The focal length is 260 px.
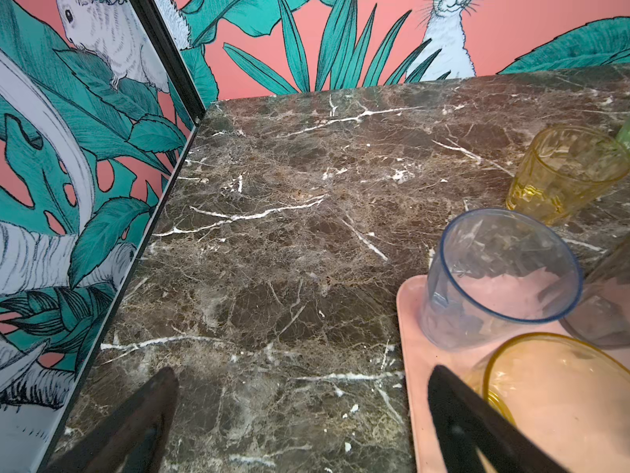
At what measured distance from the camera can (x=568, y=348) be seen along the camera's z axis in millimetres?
163

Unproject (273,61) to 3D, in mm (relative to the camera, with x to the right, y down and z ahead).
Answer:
(-88, -340, 538)

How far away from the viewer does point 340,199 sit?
0.415 meters

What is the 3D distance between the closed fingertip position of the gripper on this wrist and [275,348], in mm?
235

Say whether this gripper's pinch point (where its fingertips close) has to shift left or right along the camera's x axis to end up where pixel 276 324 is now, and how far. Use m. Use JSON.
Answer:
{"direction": "left", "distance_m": 0.042}

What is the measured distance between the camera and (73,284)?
35.5cm

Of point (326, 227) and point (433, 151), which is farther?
point (433, 151)

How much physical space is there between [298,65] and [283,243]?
37.5 centimetres

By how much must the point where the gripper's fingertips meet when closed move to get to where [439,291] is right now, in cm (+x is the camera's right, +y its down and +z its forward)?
(10.2, -0.9, 11.7)

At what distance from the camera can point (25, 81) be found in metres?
0.290

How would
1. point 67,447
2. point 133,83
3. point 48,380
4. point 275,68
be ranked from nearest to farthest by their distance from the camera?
point 67,447, point 48,380, point 133,83, point 275,68

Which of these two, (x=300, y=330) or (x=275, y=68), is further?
(x=275, y=68)

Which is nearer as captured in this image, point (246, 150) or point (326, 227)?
point (326, 227)

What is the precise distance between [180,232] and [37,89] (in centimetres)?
23.5

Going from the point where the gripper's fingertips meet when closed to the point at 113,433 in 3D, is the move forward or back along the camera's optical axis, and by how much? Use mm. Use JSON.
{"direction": "back", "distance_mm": 31}

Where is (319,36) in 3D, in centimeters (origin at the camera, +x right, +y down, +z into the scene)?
(0.7, -35.8, 50.0)

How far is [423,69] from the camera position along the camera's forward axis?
0.543 meters

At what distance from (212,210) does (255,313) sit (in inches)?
7.41

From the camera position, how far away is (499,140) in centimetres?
44.3

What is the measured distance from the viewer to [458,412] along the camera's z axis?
0.268 ft

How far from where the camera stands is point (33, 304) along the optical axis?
12.06 inches

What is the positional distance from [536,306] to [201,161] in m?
0.515

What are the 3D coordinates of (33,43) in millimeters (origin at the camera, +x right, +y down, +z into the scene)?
(-344, -220, 297)

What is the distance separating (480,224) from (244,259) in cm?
28.6

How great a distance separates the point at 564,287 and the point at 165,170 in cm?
61.8

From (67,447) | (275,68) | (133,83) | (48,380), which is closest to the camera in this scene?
(67,447)

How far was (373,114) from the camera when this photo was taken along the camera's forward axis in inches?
20.02
